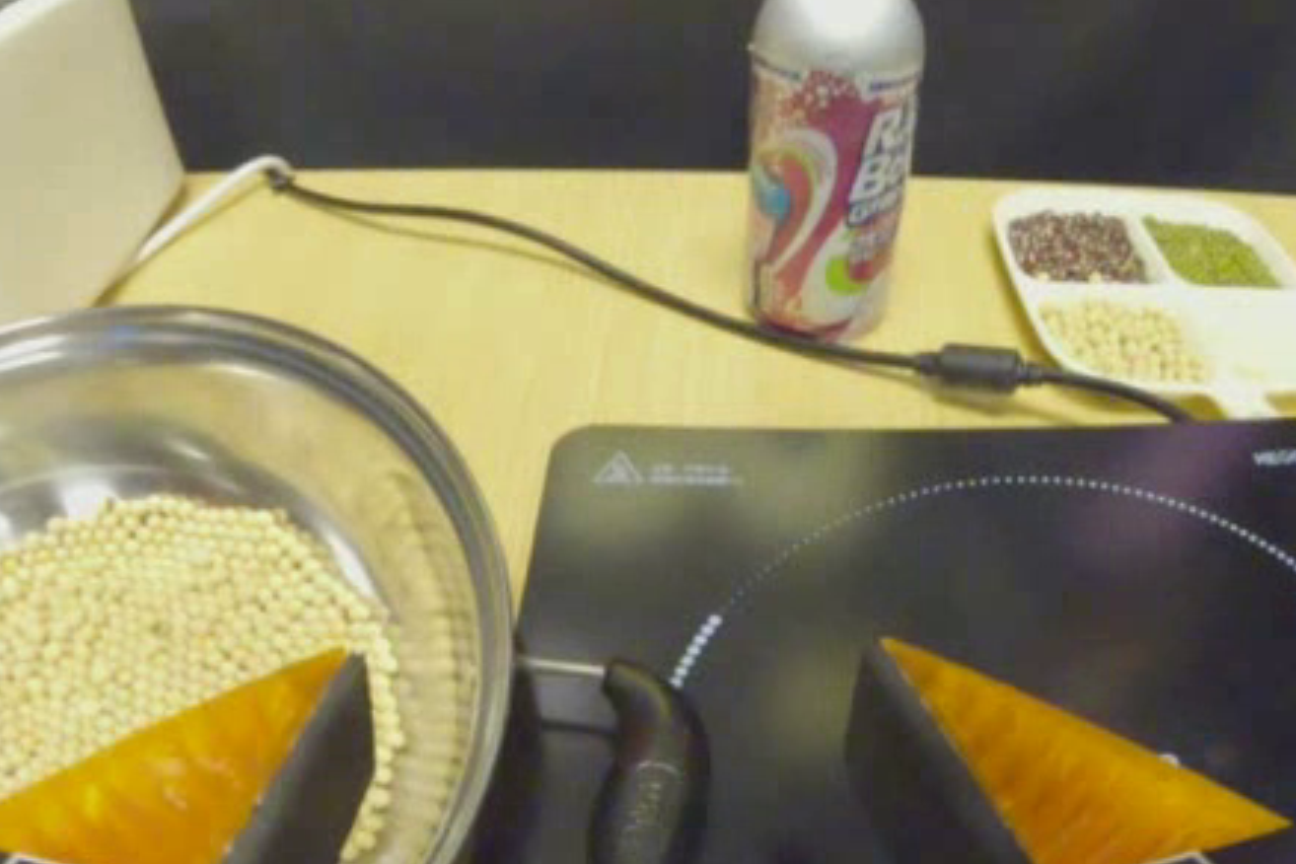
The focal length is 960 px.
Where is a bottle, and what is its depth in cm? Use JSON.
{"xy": [832, 113], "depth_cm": 34.0}
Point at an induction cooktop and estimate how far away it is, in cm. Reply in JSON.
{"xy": [1063, 551], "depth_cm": 23.9}
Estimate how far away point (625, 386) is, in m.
0.40
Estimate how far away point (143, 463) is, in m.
0.30
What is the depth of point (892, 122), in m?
0.34
